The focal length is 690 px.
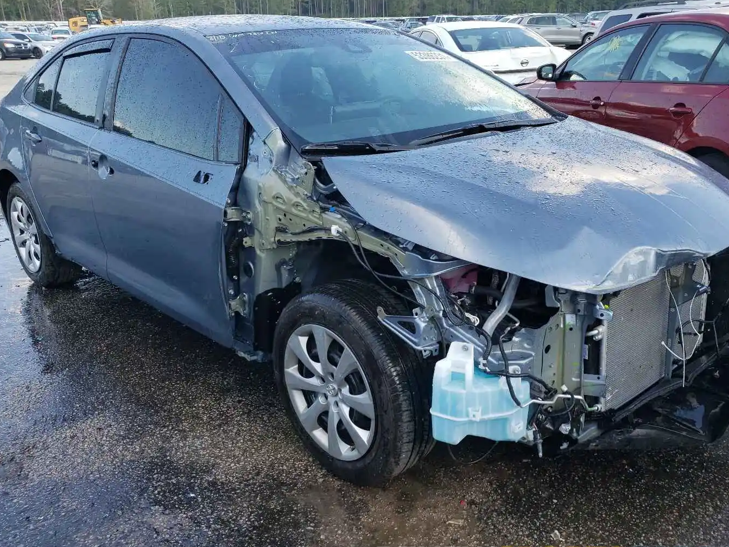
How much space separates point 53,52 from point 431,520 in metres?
3.88

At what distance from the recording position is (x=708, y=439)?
2.49 meters

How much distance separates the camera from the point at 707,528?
2.42 m

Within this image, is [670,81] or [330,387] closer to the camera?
[330,387]

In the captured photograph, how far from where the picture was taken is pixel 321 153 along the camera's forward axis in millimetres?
2843

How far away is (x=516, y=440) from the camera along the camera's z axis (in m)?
2.30

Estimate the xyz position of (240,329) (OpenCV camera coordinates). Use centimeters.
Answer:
(-56, 26, 318)

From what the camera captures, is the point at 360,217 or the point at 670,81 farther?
the point at 670,81

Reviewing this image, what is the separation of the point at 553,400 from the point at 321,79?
1.87 meters

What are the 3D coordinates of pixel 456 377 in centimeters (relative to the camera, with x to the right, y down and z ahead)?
(30, 33, 222)

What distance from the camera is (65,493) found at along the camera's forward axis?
287 cm

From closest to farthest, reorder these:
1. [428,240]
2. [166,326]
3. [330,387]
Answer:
1. [428,240]
2. [330,387]
3. [166,326]

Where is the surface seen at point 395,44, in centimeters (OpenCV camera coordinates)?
(17, -127, 382)

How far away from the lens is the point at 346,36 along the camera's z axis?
372 centimetres

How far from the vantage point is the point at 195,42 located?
11.0 feet

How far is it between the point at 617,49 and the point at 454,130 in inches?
126

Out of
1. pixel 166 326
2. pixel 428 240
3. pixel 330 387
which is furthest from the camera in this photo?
pixel 166 326

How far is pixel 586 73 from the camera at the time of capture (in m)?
5.88

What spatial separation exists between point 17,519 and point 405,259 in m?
1.82

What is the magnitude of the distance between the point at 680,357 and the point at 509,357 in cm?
82

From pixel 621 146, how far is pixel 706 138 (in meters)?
1.92

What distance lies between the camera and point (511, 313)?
2.49 metres
